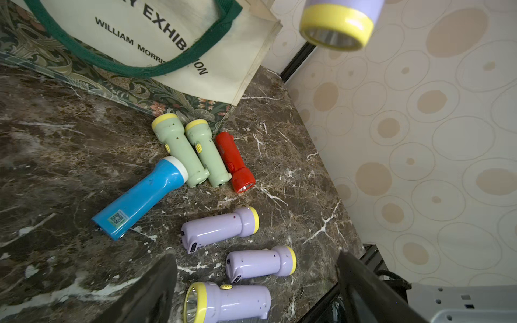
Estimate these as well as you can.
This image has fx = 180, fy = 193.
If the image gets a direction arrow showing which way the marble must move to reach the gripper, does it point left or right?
right
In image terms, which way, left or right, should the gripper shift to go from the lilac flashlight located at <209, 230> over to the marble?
left
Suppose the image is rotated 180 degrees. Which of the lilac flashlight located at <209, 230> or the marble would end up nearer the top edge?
the lilac flashlight
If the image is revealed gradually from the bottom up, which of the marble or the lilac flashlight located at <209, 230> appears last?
the marble
